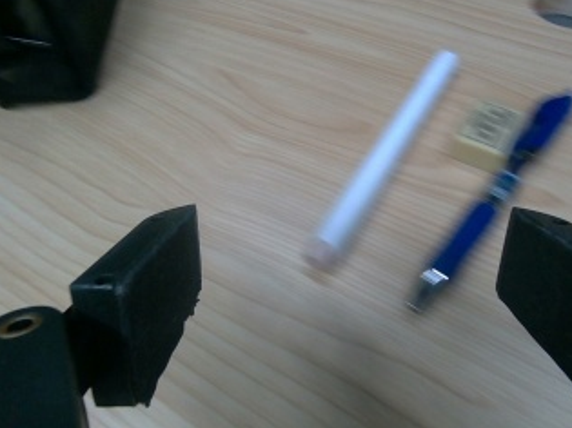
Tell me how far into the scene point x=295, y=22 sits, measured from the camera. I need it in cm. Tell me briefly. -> From where the picture was taken, point x=295, y=22 is about 25.8 centimetres away.
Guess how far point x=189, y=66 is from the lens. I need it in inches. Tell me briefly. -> The depth of point x=189, y=66 is 9.4 inches.
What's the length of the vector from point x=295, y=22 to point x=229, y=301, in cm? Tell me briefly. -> The estimated distance from point x=229, y=301 to point x=295, y=22 is 19.3 centimetres.
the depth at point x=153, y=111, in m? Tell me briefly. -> The camera sees point x=153, y=111 at a depth of 0.218 metres.
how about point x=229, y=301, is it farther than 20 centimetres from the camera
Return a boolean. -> False
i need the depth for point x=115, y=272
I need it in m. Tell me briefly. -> Point x=115, y=272 lies at roughly 0.067 metres from the camera.
